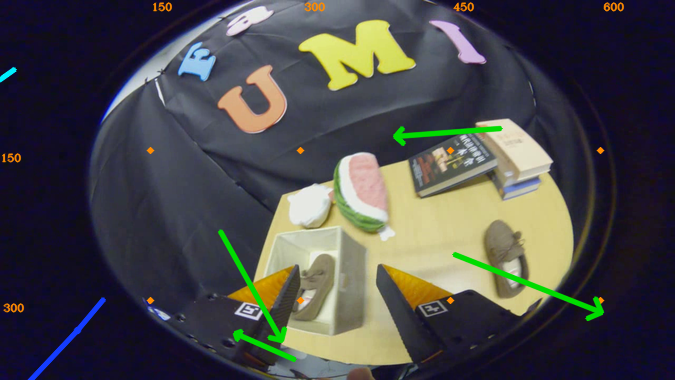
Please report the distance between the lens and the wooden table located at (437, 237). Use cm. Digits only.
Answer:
36.9
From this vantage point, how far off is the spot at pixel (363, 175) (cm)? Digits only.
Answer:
46.8
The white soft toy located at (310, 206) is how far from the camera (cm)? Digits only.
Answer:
51.7
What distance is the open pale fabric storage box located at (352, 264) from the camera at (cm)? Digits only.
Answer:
33.6
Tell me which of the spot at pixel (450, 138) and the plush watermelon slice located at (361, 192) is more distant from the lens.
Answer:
spot at pixel (450, 138)
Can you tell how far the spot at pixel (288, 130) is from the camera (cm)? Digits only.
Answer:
67.0
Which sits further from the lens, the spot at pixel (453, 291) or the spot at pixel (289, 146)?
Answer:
spot at pixel (289, 146)
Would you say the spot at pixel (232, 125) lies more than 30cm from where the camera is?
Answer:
yes
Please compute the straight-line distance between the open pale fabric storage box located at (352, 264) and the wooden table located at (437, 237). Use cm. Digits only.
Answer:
22.8
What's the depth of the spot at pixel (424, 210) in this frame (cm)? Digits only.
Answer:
44.4
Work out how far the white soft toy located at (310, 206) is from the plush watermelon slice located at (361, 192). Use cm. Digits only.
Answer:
17.6
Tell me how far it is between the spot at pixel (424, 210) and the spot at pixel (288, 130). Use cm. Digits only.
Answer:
64.0
